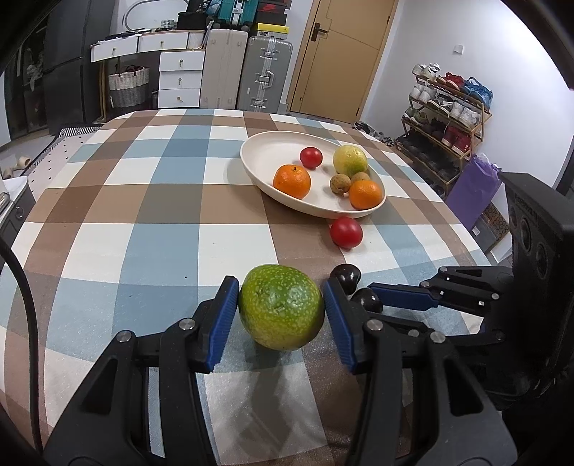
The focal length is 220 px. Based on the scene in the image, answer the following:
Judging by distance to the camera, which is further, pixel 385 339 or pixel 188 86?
pixel 188 86

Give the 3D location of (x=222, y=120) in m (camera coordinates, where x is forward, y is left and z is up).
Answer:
(0.409, 0.120, 0.217)

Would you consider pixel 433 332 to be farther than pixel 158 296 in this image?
No

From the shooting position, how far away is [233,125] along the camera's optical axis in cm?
39.6

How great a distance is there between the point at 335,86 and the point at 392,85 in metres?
0.732

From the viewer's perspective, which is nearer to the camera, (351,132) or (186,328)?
(186,328)

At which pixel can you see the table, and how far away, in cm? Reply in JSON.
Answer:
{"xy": [161, 215], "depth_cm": 19.7}

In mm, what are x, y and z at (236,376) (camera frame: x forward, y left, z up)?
(114, 28, -96)

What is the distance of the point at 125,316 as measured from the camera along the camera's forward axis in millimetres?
120

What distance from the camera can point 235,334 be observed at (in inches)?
5.33

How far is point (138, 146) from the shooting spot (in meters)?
0.285

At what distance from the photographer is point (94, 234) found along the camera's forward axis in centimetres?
15.8

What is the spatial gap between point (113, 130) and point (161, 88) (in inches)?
61.12

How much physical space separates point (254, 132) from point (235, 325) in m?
0.346

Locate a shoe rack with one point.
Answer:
[445, 118]

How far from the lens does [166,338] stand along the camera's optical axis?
0.216 ft

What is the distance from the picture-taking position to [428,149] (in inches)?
58.98

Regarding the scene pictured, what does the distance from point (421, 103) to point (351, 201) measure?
6.103 feet

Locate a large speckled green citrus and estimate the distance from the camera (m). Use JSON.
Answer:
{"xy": [282, 311], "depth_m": 0.103}

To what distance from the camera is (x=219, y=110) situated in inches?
17.89
